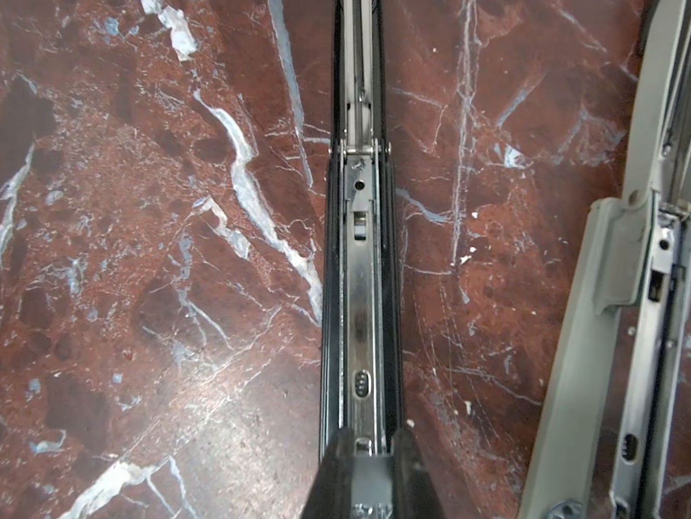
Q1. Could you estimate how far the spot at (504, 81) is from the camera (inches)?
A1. 6.6 in.

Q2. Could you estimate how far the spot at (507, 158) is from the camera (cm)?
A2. 16.3 cm.

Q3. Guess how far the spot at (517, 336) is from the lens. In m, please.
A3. 0.153 m.

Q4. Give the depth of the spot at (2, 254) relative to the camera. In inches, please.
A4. 7.1 in.

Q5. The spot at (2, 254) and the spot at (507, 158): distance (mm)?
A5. 248 mm.

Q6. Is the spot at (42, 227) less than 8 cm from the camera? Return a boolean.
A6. False

